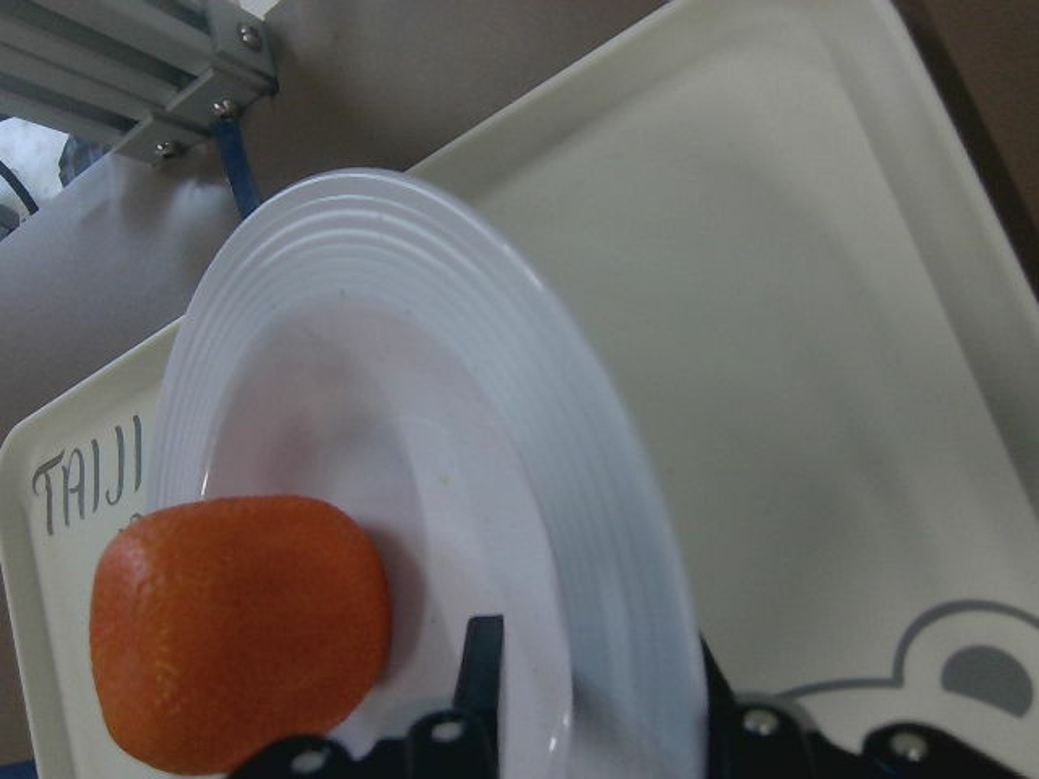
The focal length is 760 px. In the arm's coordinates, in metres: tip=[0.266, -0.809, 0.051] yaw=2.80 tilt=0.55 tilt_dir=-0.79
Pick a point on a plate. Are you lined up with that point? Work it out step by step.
Plate: pixel (377, 361)
Spot straight below the gripper: (578, 661)
Gap right in the image ≈ -0.039 m
Gap up in the image ≈ 0.066 m
Image right, in the arm's axes = (cos(yaw), sin(yaw)) = (cos(2.80), sin(2.80)) = (-0.942, 0.335)
Image up, in the arm's axes = (-sin(yaw), cos(yaw)) = (-0.335, -0.942)
Move = gap right * image right + gap up * image up = -0.039 * (-0.942, 0.335) + 0.066 * (-0.335, -0.942) = (0.015, -0.075) m
Target = tip + move = (0.266, -0.809) + (0.015, -0.075) = (0.281, -0.884) m
Distance to move = sqrt(0.015^2 + (-0.075)^2) = 0.076 m
Lined up (within 0.02 m)? 0.076 >= 0.02, so no
